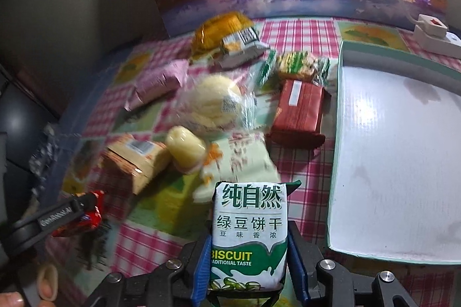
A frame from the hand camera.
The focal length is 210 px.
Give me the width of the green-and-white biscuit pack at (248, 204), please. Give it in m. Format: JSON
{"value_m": 0.038}
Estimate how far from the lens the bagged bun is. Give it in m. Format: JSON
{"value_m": 0.197}
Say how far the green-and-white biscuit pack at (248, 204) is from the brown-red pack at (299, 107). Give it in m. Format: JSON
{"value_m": 0.113}
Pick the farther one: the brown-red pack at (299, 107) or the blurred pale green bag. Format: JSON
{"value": "brown-red pack"}
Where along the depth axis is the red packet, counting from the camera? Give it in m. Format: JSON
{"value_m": 0.162}
